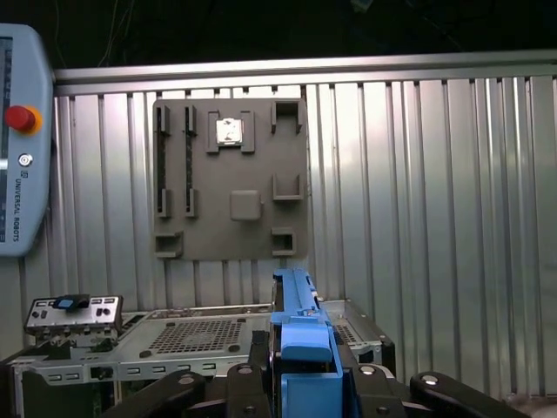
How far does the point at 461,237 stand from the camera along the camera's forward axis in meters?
0.484

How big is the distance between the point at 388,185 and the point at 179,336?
331 millimetres

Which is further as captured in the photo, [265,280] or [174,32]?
[174,32]

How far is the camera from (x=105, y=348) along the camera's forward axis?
33.2 cm

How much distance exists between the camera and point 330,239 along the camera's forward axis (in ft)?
1.570

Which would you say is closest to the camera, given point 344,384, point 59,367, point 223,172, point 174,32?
point 344,384

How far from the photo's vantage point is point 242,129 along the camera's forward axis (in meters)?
0.455

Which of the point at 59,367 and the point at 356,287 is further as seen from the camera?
the point at 356,287

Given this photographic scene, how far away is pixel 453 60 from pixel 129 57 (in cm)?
122.5

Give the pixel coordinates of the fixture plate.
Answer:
(231, 192)

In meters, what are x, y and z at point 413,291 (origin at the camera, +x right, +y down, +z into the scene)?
(0.190, 0.109, 0.482)

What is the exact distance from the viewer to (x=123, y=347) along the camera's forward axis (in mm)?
335

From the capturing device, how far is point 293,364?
116 millimetres

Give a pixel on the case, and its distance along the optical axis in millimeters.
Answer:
(201, 334), 360 millimeters

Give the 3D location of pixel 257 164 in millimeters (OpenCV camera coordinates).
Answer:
(-29, -67, 466)

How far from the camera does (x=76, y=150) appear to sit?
1.540ft

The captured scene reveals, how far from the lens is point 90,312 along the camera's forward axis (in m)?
0.340

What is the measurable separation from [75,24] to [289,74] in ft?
4.148

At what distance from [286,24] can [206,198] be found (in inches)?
43.91

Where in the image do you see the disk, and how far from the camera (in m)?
(300, 323), 0.128 m
